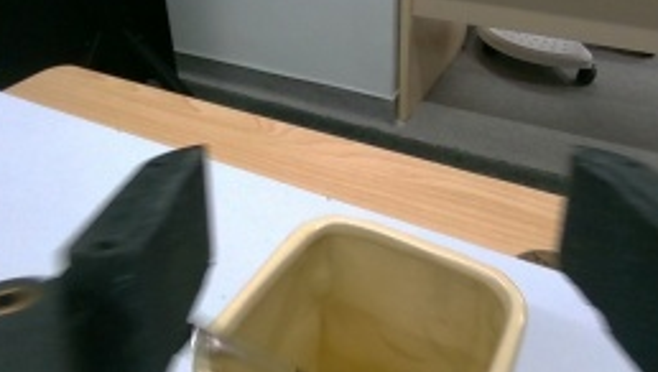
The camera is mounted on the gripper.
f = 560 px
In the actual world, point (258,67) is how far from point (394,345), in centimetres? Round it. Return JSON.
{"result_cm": 159}
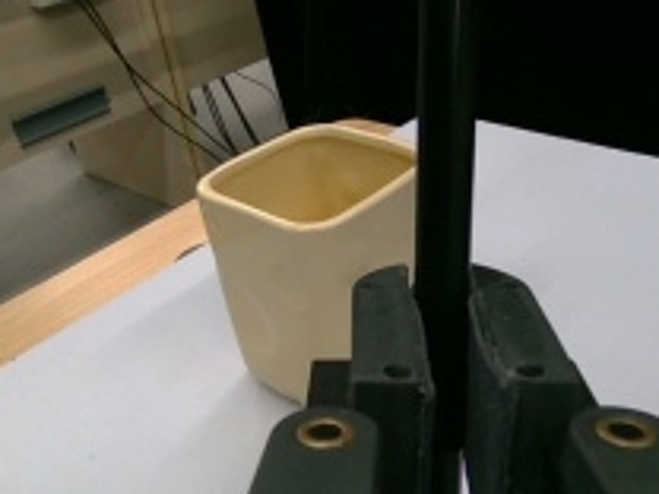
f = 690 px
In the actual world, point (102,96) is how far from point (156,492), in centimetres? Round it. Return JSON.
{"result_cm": 134}
